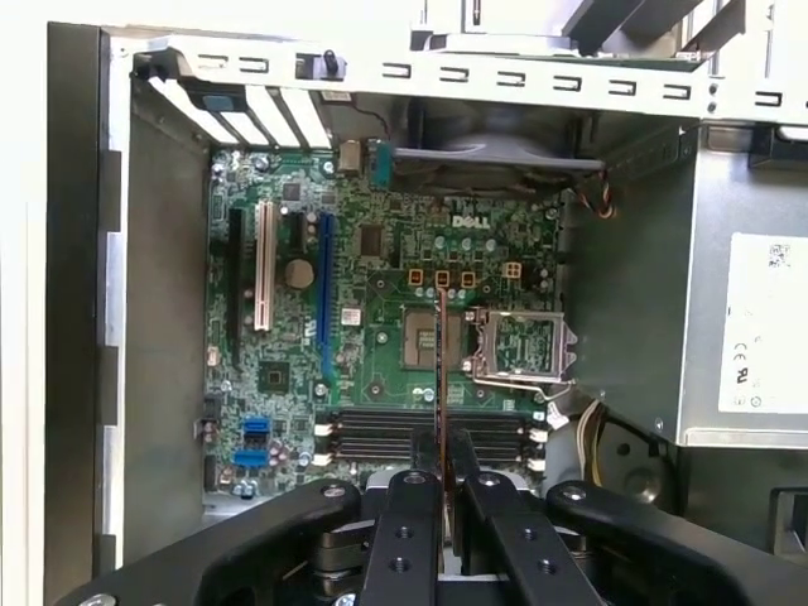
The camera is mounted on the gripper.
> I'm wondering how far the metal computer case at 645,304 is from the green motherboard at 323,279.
about 7.9 in
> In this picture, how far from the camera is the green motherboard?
about 13.5 in
